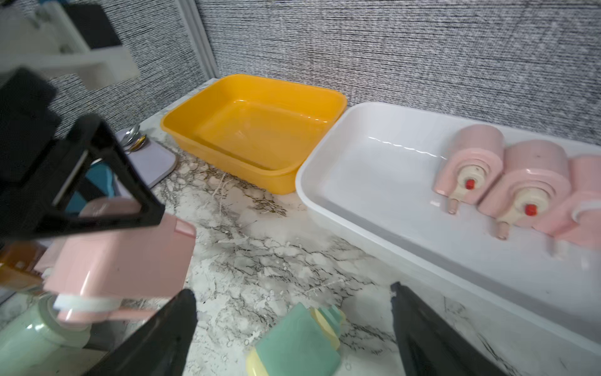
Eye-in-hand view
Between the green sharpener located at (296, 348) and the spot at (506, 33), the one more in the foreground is the green sharpener located at (296, 348).
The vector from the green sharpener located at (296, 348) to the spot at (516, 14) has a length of 0.515 meters.
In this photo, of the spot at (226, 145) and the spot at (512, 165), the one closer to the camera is the spot at (512, 165).
